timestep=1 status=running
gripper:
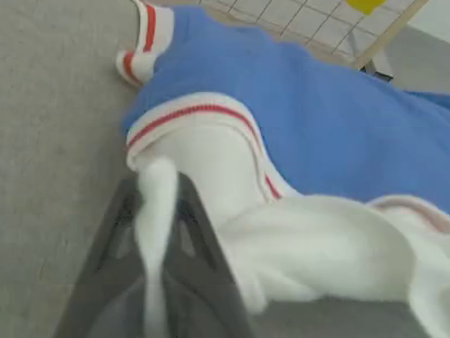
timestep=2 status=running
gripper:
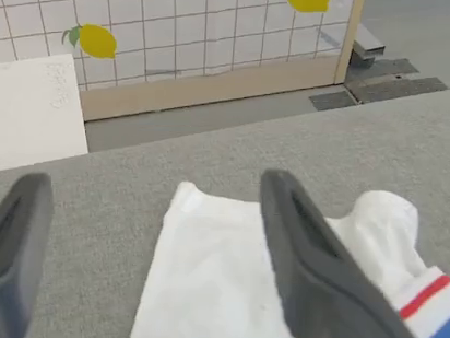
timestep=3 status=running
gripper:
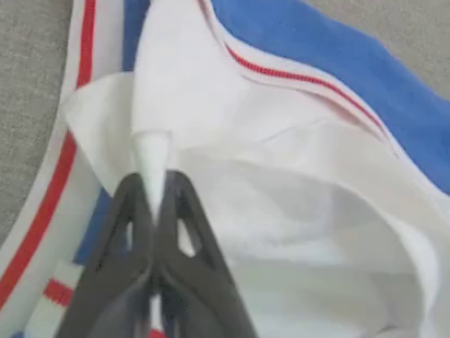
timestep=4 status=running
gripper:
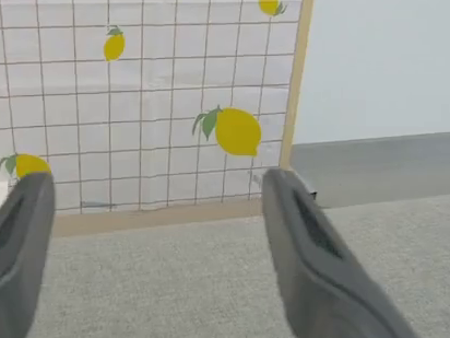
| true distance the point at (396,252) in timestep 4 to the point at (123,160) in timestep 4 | 56.7cm |
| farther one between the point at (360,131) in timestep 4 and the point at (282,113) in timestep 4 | the point at (360,131) in timestep 4 |
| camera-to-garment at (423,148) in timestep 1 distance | 25.5cm |
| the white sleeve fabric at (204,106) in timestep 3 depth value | 16.0cm |
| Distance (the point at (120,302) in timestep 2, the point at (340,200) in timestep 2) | 13.5cm |
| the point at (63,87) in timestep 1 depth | 21.3cm |
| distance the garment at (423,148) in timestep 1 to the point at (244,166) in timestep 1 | 13.0cm |
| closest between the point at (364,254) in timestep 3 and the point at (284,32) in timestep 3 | the point at (364,254) in timestep 3 |
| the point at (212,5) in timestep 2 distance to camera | 81.0cm |
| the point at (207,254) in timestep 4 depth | 33.3cm |
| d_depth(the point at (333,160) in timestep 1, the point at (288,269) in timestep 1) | 8.3cm |
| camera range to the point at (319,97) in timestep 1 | 25.1cm |
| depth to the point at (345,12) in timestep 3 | 25.4cm |
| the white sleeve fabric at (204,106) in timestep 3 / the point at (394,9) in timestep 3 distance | 15.9cm |
